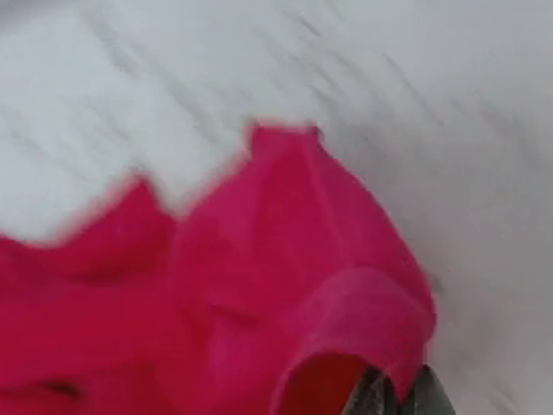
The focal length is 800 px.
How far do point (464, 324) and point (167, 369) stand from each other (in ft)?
0.583

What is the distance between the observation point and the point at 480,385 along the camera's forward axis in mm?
390

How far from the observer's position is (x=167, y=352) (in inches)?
18.69

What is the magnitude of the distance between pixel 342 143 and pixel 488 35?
107 millimetres

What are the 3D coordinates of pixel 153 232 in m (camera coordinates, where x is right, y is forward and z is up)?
(-0.075, 0.519, -0.017)

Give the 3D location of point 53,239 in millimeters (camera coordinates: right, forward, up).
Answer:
(-148, 570, -23)

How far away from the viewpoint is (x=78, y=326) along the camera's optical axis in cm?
49.9

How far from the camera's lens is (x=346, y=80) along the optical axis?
499 mm

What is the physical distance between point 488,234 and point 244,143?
0.178 meters

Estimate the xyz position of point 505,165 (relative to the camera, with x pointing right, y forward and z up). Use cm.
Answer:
(12.5, 42.5, 2.3)

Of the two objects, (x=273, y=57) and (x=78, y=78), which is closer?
(x=273, y=57)

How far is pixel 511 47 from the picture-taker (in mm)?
449

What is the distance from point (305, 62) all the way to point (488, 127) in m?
0.136

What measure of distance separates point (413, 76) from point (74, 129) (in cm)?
25.9

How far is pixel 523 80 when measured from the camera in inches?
17.24

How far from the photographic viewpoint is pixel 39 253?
1.801 ft

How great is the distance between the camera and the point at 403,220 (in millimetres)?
446

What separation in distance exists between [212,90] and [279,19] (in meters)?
0.065

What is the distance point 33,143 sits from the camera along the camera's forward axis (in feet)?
2.035
